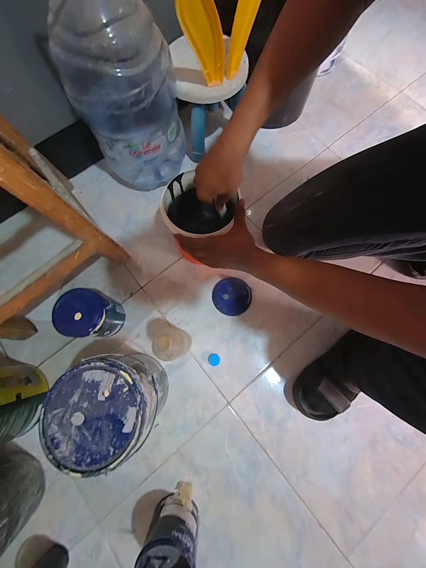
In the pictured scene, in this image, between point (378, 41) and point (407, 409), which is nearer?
point (407, 409)

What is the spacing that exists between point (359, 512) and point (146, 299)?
0.716m

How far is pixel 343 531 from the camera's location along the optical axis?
47.1 centimetres

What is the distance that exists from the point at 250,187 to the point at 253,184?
0.041 ft

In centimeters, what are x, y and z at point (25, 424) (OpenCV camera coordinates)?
(-44.3, 33.2, 49.5)

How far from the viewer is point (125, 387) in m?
0.370

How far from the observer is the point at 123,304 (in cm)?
60.9

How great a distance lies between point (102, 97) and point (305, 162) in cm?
61.0

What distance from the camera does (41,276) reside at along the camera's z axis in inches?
18.15

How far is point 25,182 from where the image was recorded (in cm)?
31.6

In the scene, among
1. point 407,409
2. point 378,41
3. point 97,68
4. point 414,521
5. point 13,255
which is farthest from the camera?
point 378,41

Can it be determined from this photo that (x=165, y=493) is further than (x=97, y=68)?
Yes

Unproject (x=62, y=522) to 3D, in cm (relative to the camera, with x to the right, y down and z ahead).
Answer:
(-34.4, 54.8, 48.1)

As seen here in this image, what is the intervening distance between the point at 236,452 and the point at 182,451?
0.131 meters

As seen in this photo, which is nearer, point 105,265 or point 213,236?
point 213,236

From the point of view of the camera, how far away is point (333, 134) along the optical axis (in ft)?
2.407

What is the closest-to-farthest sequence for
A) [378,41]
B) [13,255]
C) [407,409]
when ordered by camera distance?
[407,409] → [13,255] → [378,41]

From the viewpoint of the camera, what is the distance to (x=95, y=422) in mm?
360

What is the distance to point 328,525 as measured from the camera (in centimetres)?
46.8

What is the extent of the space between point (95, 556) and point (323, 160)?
1226 mm

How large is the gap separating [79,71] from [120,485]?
87.1 centimetres

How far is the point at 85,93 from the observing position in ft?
1.369

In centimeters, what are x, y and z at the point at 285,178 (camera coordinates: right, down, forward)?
(24.1, -35.2, 70.0)
